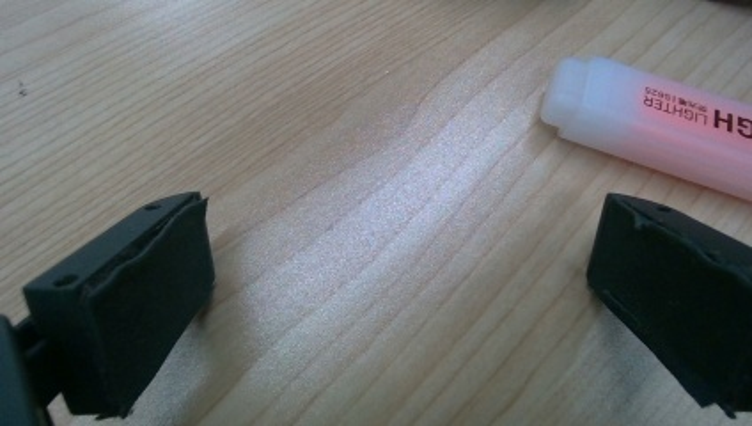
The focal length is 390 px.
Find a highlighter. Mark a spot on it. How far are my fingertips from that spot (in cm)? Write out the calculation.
Where the fingertips would meet: pixel (410, 220), depth ~ 11.2 cm
Highlighter: pixel (655, 125), depth ~ 9.9 cm
Ahead = object depth - fingertip depth = 9.9 - 11.2 = -1.3 cm
Right of the fingertips ~ 6.2 cm
Down from the fingertips ~ -2.5 cm
Total distance = sqrt(ahead**2 + right**2 + down**2) = sqrt((-1.3)**2 + 6.2**2 + (-2.5)**2) = 6.8 cm
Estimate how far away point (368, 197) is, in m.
0.104
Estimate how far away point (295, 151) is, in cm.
11.0
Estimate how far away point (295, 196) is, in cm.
10.4
